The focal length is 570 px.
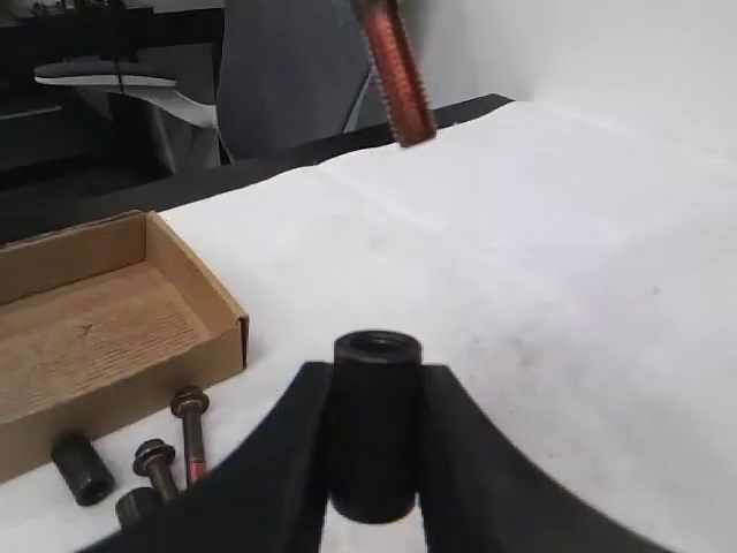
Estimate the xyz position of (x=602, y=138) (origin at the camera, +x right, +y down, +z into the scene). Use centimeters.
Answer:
(29.4, -14.3, 72.2)

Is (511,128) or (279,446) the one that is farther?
(511,128)

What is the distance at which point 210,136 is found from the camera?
1659 millimetres

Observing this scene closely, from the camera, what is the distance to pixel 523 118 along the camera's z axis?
77.1 centimetres

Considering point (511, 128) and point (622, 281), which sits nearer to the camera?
point (622, 281)

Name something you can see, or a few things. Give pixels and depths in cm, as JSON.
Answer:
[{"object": "white-covered desk", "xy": [553, 230], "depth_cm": 51.5}, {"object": "brown cardboard box", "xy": [202, 294], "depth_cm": 37.1}, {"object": "upright black cylindrical sleeve", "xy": [374, 438], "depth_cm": 10.4}]

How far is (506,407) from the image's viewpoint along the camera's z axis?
1.103ft

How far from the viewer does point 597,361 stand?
0.373 metres

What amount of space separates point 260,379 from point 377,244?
0.175 m

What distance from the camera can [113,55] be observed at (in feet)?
3.745

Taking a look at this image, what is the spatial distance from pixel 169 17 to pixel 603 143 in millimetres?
952

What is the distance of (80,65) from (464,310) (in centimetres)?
99.6

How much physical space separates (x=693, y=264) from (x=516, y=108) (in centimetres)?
39.1

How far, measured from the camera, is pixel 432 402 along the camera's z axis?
98 mm

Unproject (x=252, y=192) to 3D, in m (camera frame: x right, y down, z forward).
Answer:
(-0.112, -0.057, 0.547)

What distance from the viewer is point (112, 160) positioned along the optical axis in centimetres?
208.3

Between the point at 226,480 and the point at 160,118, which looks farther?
the point at 160,118

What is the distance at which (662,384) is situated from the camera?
35.9 centimetres
